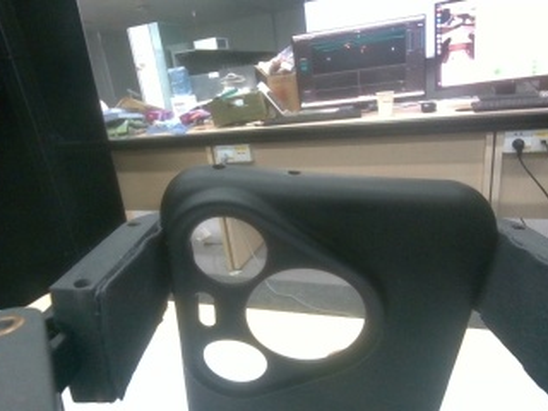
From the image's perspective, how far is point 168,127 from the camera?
1.946 meters

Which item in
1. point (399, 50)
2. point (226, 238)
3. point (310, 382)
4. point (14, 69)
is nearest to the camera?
point (310, 382)

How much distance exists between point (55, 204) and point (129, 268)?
1.587 m

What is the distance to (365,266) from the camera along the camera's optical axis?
0.086m

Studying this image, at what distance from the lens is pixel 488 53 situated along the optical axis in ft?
5.132

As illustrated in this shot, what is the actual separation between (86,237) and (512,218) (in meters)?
1.700

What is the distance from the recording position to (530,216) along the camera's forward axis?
1.381m

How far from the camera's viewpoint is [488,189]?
1.443 meters

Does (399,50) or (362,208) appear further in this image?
(399,50)

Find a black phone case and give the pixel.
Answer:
(324, 283)

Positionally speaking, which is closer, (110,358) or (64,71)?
(110,358)

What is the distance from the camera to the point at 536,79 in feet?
5.087

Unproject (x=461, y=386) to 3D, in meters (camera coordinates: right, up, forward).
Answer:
(0.180, -0.173, 0.349)

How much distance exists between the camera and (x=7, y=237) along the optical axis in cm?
138.2

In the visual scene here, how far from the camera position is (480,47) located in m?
1.564

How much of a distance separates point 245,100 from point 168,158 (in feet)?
1.537

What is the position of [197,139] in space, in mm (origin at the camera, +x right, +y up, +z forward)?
(-254, 220, 1254)
